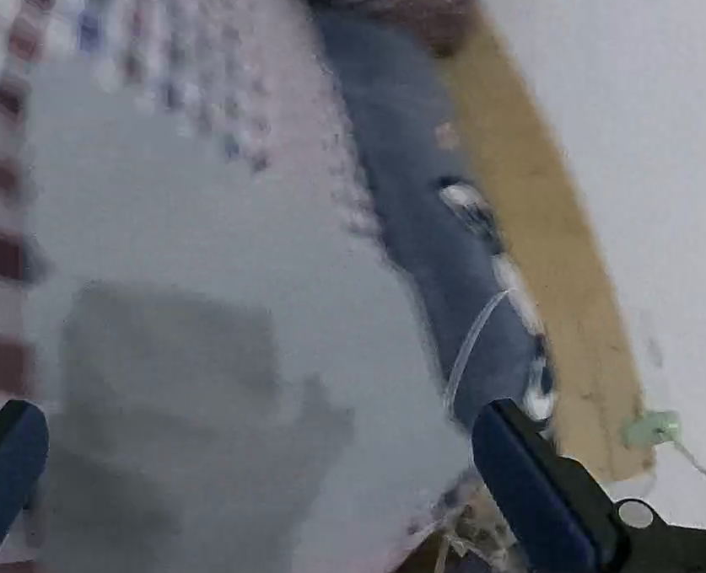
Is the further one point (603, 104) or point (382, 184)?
point (603, 104)

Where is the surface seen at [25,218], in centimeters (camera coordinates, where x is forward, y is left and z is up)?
(20.8, 15.2, 3.1)

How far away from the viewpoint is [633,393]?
1.002 m

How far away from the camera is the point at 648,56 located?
44.62 inches

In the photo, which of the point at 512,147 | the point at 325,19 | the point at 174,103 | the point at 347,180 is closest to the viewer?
the point at 174,103

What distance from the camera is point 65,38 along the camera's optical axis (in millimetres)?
268

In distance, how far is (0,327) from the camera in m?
0.179

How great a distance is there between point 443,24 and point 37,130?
3.698 ft

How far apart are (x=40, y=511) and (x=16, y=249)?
118 mm

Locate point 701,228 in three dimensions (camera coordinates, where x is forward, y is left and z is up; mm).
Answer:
(1031, -839, 117)

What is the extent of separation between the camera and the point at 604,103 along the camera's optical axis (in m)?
1.162

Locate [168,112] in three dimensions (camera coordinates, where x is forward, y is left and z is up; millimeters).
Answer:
(362, 137, 133)

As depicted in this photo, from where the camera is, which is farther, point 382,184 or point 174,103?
point 382,184

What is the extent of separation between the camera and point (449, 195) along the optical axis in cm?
90.9

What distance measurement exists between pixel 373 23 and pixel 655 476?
1213 millimetres

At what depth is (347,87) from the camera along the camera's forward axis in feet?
3.271

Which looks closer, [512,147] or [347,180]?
[347,180]

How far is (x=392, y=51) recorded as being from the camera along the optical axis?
1.066m

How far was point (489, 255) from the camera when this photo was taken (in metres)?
0.869

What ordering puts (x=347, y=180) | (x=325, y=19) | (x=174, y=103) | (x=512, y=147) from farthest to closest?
(x=512, y=147)
(x=325, y=19)
(x=347, y=180)
(x=174, y=103)

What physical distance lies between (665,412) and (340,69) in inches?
39.31

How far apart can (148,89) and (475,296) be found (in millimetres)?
602

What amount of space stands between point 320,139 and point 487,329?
38.4 cm
